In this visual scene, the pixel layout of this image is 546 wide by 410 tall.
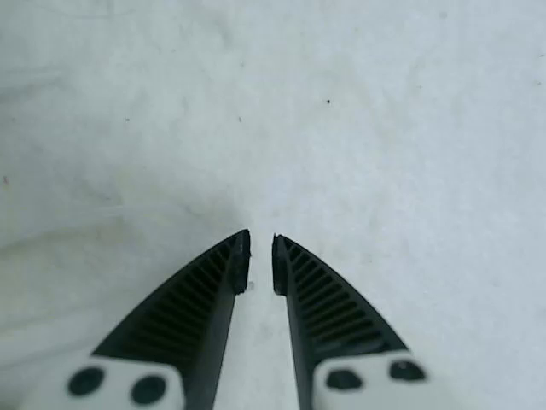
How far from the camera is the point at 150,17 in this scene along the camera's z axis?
0.16 metres

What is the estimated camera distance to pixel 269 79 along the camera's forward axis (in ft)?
0.56

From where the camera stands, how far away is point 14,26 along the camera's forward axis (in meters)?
0.14

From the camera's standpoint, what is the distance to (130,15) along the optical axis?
0.15m

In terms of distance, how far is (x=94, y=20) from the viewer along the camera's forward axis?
15.1 centimetres
